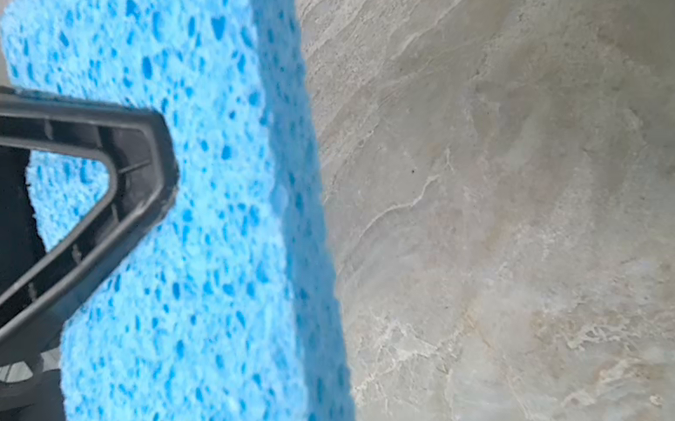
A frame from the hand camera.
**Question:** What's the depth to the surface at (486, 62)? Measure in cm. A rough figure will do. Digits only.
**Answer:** 42

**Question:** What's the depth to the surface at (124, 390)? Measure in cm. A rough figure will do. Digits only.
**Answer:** 12

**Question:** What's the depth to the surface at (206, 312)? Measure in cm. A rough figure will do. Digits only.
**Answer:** 10

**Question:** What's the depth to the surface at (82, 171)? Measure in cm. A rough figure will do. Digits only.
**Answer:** 12

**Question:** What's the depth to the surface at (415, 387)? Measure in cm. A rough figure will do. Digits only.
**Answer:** 39

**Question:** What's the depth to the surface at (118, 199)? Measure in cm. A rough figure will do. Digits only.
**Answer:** 11

